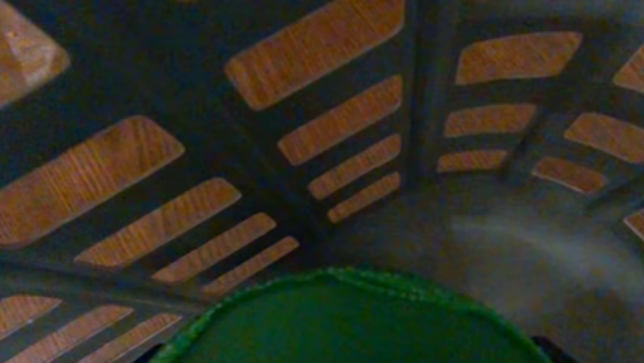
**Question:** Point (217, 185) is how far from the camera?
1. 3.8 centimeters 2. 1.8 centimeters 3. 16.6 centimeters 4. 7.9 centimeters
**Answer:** 4

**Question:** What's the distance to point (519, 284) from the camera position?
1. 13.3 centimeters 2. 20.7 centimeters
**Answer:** 1

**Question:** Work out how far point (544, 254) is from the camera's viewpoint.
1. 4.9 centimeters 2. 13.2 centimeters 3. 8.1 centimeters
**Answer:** 2

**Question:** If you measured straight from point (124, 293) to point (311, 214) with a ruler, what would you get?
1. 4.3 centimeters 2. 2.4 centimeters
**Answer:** 1

